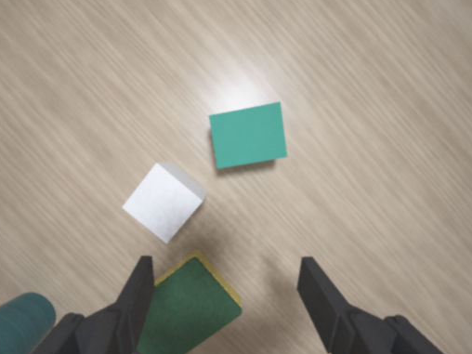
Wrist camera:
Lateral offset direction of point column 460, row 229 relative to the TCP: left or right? Right
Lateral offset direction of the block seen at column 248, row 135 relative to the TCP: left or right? Right
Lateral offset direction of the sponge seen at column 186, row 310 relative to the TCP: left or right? Left
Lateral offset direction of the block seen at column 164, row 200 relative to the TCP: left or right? Left
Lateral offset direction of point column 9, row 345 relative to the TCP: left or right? Left
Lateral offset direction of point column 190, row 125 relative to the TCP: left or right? Left
